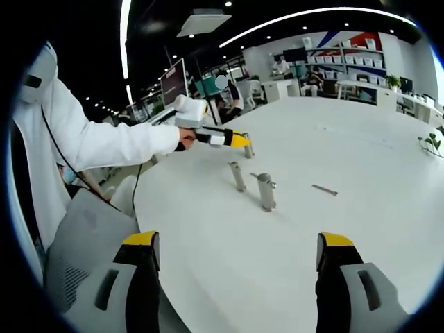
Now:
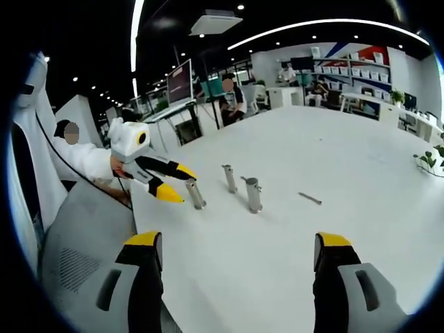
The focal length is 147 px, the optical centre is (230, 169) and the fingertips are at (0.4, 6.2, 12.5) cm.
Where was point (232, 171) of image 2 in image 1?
[239, 168]
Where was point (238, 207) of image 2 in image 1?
[250, 206]
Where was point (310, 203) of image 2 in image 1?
[326, 195]
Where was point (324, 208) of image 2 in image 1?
[340, 200]
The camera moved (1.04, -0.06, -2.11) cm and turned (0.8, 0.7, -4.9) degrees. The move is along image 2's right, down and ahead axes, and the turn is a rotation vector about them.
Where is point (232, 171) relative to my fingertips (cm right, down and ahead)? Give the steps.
Match in image 1: (239, 168)
Lens distortion: small
Without the rotation = (239, 168) rotated by (-0.8, -0.7, 4.9) degrees = (237, 171)
Shift in x = 237 − 232 = 5 px, too small to triangulate
Depth ≈ 28.2 cm
Right of the camera ≈ 0.2 cm
Down from the camera ≈ 0.3 cm
Offset = (right, down, depth) − fingertips = (0.2, 0.3, 28.2) − (0.4, 6.2, 12.5) = (-0.2, -5.9, 15.7) cm
Would closing now pinch that exact spot? no
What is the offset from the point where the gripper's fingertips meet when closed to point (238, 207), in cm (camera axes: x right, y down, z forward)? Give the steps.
Match in image 1: (250, 206)
Lens distortion: small
Without the rotation = (250, 206) rotated by (-0.8, -0.7, 4.9) degrees = (245, 210)
Shift in x = 245 − 238 = 7 px, too small to triangulate
Depth ≈ 27.0 cm
Right of the camera ≈ 1.5 cm
Down from the camera ≈ 7.2 cm
Offset = (right, down, depth) − fingertips = (1.5, 7.2, 27.0) − (0.4, 6.2, 12.5) = (1.1, 1.0, 14.5) cm
Would closing now pinch that exact spot? no
